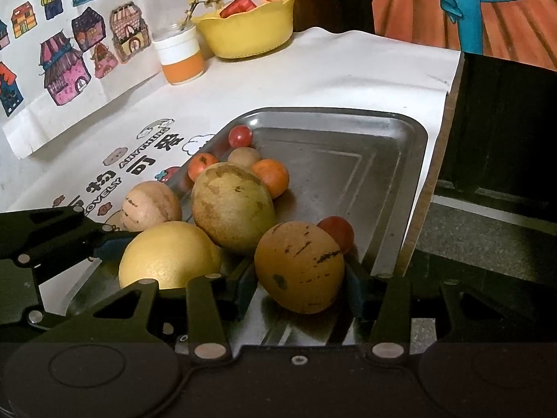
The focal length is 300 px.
How far off is the beige ball at pixel <151, 202> from the yellow fruit at pixel <297, 259>, in centimeters? Reply in plain English.
Answer: Around 12.4 centimeters, point to point.
Between the beige ball at pixel <151, 202> and the yellow fruit at pixel <297, 259>, what's closest to the camera? Reply in plain English.
Answer: Looks like the yellow fruit.
Tell me if the yellow fruit at pixel <297, 259> is wider than 2.8 centimeters. Answer yes or no.
Answer: Yes
